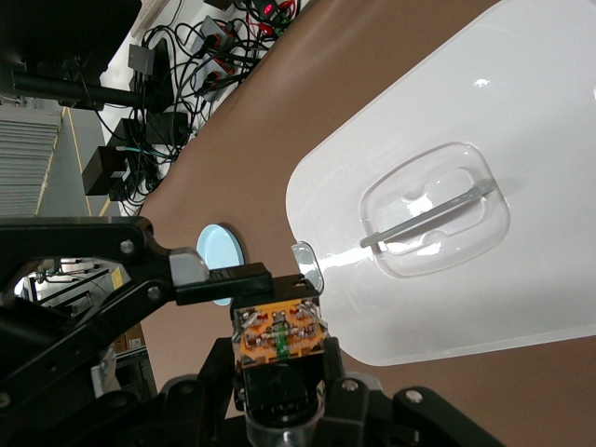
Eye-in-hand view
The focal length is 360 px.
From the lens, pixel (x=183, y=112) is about 36.3 in away.
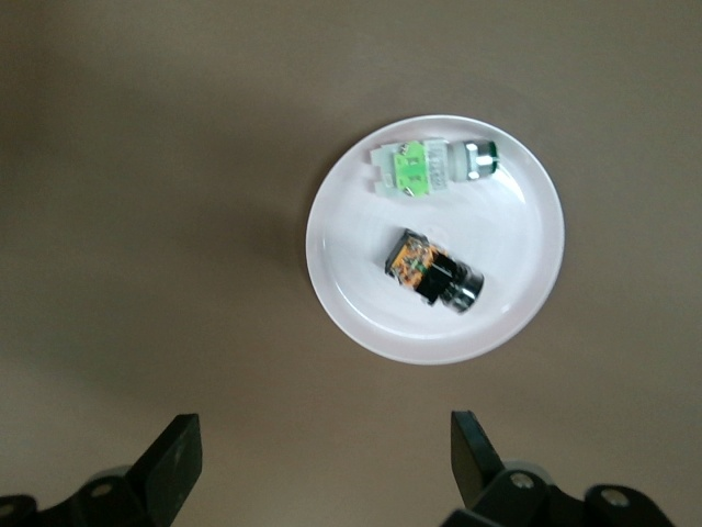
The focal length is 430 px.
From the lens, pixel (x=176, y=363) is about 14.1 in away.
